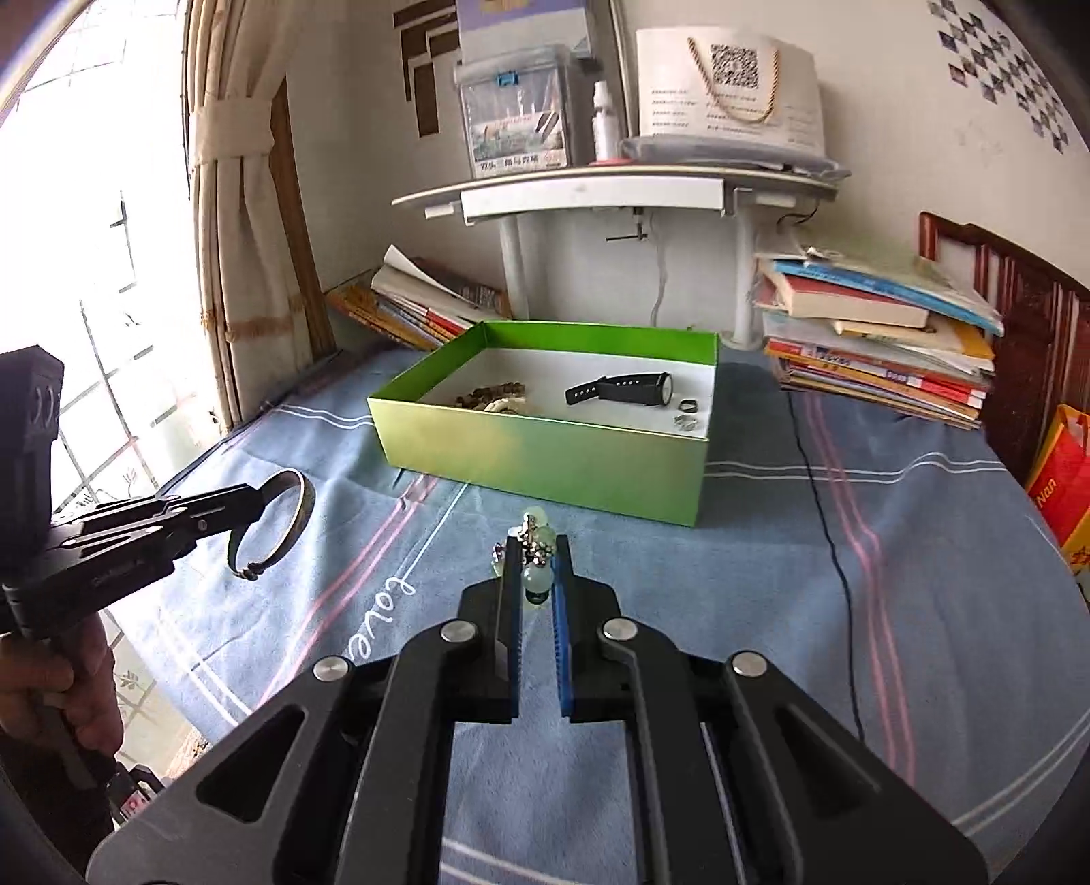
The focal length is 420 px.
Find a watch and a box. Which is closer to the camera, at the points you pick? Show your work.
Watch: pixel (622, 389), depth ≈ 42.0 cm
Box: pixel (626, 459), depth ≈ 26.5 cm
Compare the depths: 26.5 < 42.0
Answer: box
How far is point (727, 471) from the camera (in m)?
0.320
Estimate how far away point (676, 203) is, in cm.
30.2
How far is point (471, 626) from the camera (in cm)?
7.6
